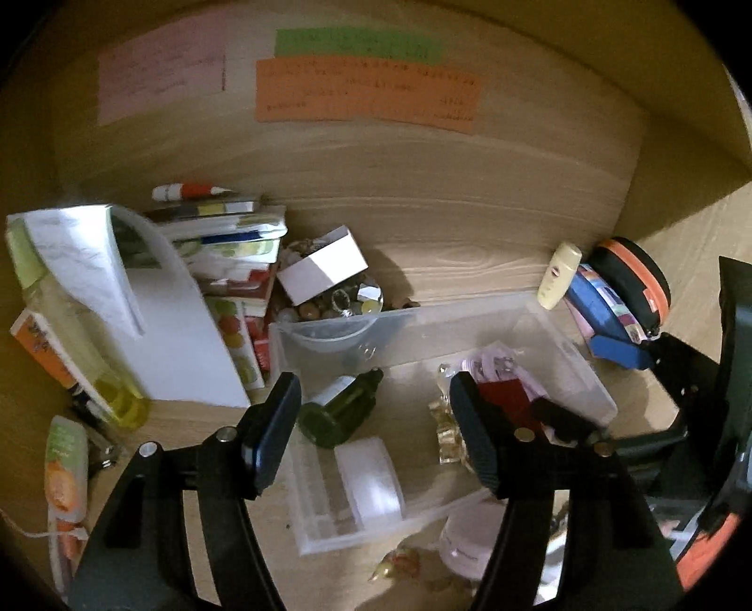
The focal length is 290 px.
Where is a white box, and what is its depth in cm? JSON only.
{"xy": [332, 263], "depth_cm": 23.6}
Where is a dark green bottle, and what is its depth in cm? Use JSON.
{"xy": [340, 408], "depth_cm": 19.4}
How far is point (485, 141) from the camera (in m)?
0.253
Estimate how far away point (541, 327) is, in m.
0.263
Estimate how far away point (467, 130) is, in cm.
24.3
